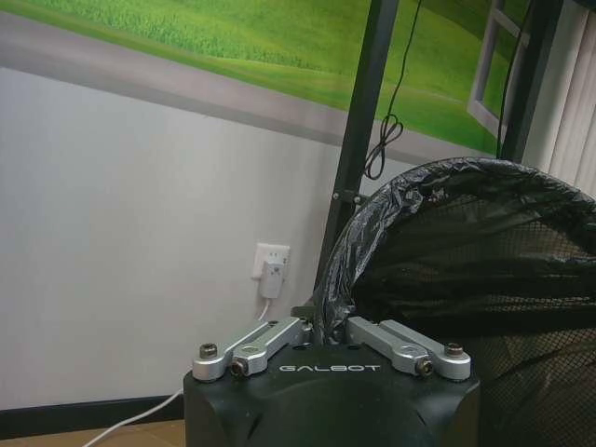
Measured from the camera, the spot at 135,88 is 682 mm away.
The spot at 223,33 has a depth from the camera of 727 mm.
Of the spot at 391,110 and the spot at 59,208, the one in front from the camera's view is the spot at 59,208.
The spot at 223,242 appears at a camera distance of 814 mm.
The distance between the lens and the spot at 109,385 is 772 mm.
